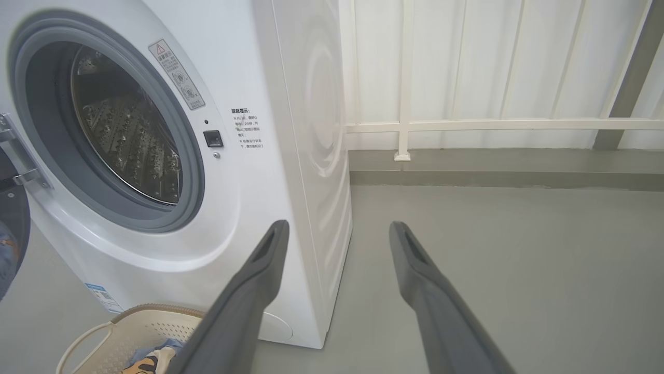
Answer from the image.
Question: What's the camera's distance to pixel [400, 330] in m? Roughly is fine. Return JSON.
Answer: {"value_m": 0.57}

Question: What's the camera's distance to pixel [466, 268] in m? Roughly is fine. Return JSON.
Answer: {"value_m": 0.70}

Question: What's the camera's distance to pixel [200, 45] in m? Roughly is fine. Return JSON.
Answer: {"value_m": 0.26}

Question: What's the camera's distance to pixel [456, 211] in m? Roughly is fine. Return JSON.
Answer: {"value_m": 0.94}

